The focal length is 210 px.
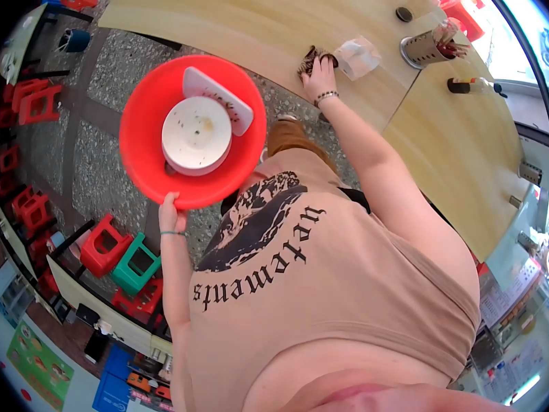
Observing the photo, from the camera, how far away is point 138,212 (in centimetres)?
150.6

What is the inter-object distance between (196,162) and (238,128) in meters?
0.139

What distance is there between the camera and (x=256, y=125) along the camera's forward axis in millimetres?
438

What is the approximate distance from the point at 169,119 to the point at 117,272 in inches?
59.30

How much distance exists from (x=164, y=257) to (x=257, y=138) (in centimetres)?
32.0

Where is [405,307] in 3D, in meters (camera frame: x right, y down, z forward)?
(0.105, 0.083, 0.132)

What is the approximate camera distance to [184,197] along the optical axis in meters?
0.458

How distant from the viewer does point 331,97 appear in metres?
0.411

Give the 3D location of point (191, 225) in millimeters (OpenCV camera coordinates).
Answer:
(-630, 147, 1515)

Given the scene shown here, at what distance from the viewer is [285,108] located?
118.4 centimetres

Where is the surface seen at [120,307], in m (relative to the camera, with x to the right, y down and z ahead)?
(-1.871, 1.202, 1.816)

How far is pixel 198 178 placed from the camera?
0.518 meters

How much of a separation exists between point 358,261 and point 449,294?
9.2 centimetres

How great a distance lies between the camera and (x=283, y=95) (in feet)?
3.787

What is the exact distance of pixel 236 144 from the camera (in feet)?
1.742

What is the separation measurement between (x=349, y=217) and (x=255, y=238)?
0.365 ft

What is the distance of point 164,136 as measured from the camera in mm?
451

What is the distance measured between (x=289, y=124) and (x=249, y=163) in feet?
1.231
